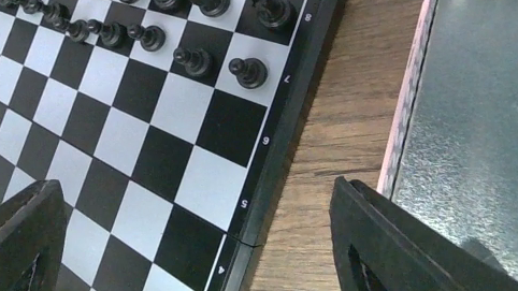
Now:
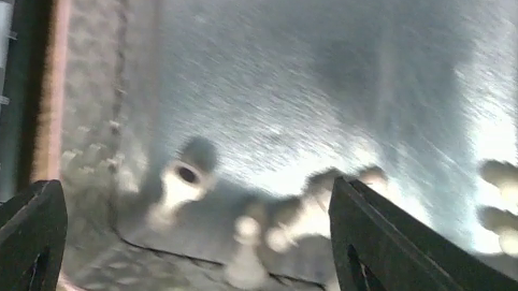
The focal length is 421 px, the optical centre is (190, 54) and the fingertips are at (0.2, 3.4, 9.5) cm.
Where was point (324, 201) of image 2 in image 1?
out of view
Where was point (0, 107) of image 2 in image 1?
[257, 146]
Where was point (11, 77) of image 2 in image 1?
[277, 120]
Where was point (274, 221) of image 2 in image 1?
out of view
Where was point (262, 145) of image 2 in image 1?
out of view
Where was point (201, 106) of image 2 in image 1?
[509, 206]
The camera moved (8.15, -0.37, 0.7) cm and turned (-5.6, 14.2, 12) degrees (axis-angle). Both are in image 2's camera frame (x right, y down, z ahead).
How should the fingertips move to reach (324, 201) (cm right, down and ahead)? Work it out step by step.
Same point in image 1: out of view, so can't triangulate
Depth by eye: about 15.4 cm
Right of the camera = (x - centre x) * depth / focal length = (324 - 190) * 15.4 / 421 = 4.9 cm
Down from the camera = (y - centre y) * depth / focal length = (201 - 54) * 15.4 / 421 = 5.4 cm
Offset = (right, down, depth) - fingertips = (4.9, 5.4, 15.4) - (0.2, 3.4, 9.5) = (4.7, 2.0, 5.9) cm
Would the fingertips close on that exact spot? no
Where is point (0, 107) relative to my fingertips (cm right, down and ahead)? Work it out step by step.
Same point in image 1: (257, 146)
Lens distortion: small
Without the rotation = (257, 146) rotated by (5.6, -14.2, -12) degrees = (165, 98)
Parallax in x = 165 - 0 = 165 px
Pixels from centre = 165 - 190 = -25 px
Depth = (focal length * move right - pixels from centre * move ahead) / parallax = (421 * 8.15 - (-25) * 0.7) / 165 = (3431.15 - (-17.5)) / 165 = 3448.65 / 165 = 20.9 cm
Right of the camera = (x - centre x) * depth / focal length = (0 - 190) * 20.9 / 421 = -9.4 cm
Down from the camera = (y - centre y) * depth / focal length = (107 - 54) * 20.9 / 421 = 2.6 cm
Offset = (right, down, depth) - fingertips = (-9.4, 2.6, 20.9) - (0.2, 3.4, 9.5) = (-9.6, -0.8, 11.4) cm
Would the fingertips close on that exact spot? no
